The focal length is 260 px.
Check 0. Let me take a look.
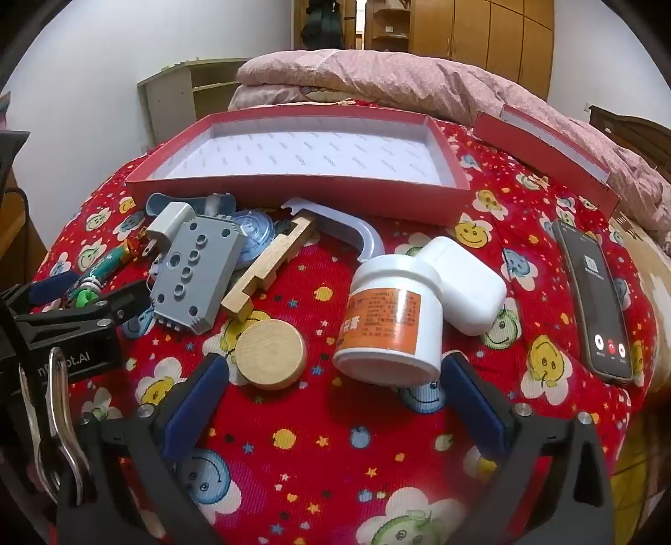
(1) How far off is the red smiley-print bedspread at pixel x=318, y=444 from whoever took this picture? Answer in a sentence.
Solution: The distance between the lens and the red smiley-print bedspread at pixel x=318, y=444 is 0.089 m.
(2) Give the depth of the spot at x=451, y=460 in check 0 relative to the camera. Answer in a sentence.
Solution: The spot at x=451, y=460 in check 0 sits 0.082 m from the camera.
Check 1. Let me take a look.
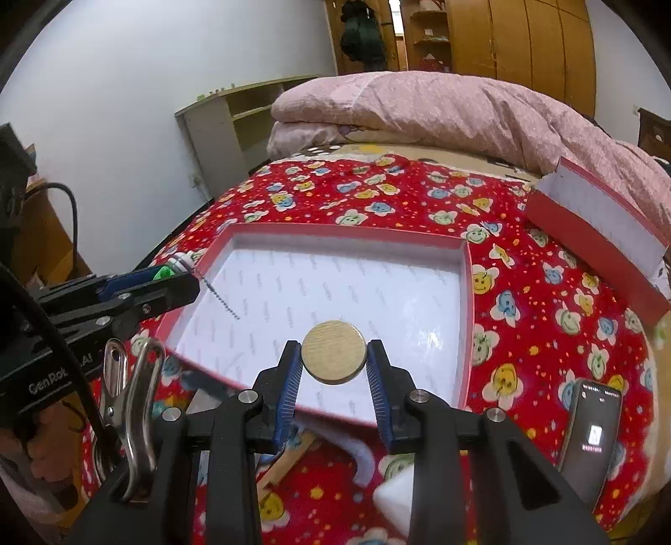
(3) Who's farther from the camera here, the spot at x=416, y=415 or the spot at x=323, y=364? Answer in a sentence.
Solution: Measured from the camera, the farther of the spot at x=416, y=415 and the spot at x=323, y=364 is the spot at x=323, y=364.
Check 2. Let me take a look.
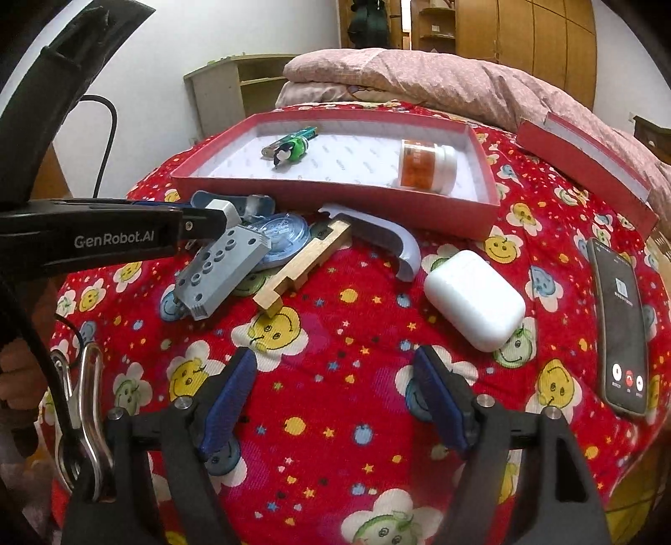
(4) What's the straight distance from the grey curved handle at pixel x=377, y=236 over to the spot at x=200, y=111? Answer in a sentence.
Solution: Between the grey curved handle at pixel x=377, y=236 and the spot at x=200, y=111, the distance is 1.631 m.
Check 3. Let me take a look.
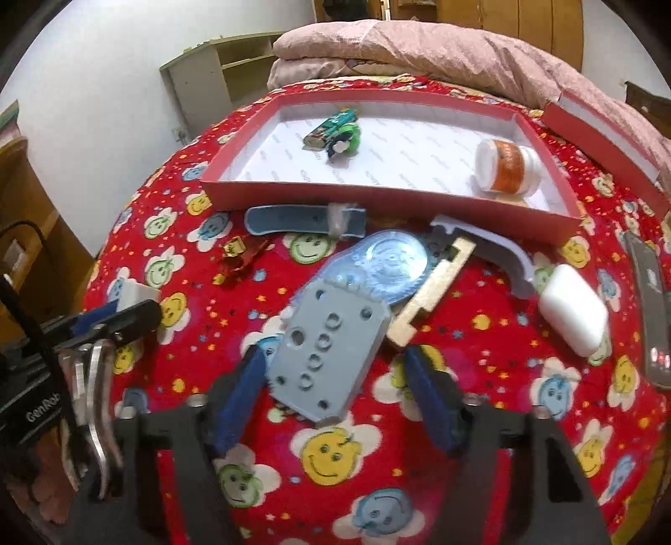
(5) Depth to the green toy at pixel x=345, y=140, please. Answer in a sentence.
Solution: The z-distance from the camera to the green toy at pixel x=345, y=140 is 0.185 m.
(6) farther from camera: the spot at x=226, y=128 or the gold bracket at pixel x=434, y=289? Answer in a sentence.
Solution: From the camera's viewpoint, the farther of the spot at x=226, y=128 and the gold bracket at pixel x=434, y=289 is the spot at x=226, y=128.
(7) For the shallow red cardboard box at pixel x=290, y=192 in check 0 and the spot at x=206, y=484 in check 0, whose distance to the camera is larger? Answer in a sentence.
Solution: Comparing the shallow red cardboard box at pixel x=290, y=192 in check 0 with the spot at x=206, y=484 in check 0, the object at greater depth is the shallow red cardboard box at pixel x=290, y=192 in check 0.
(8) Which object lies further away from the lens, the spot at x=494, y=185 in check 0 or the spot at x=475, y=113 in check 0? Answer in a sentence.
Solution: Comparing the spot at x=494, y=185 in check 0 with the spot at x=475, y=113 in check 0, the object at greater depth is the spot at x=475, y=113 in check 0.
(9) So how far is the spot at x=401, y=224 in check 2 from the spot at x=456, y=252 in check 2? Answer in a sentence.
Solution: Measured in 3D, the distance from the spot at x=401, y=224 in check 2 to the spot at x=456, y=252 in check 2 is 0.042 m.
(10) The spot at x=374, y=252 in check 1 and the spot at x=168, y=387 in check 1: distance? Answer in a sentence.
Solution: As the crow flies, the spot at x=374, y=252 in check 1 to the spot at x=168, y=387 in check 1 is 0.265 m.
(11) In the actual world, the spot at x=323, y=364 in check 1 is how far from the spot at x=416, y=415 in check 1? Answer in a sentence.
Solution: The vector from the spot at x=323, y=364 in check 1 to the spot at x=416, y=415 in check 1 has a length of 0.051 m.
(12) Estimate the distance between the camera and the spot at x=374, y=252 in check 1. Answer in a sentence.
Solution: From the lens, the spot at x=374, y=252 in check 1 is about 0.267 m away.
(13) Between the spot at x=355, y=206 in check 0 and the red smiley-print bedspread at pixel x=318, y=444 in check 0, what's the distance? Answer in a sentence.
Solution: Going straight from the spot at x=355, y=206 in check 0 to the red smiley-print bedspread at pixel x=318, y=444 in check 0 covers 0.135 m.
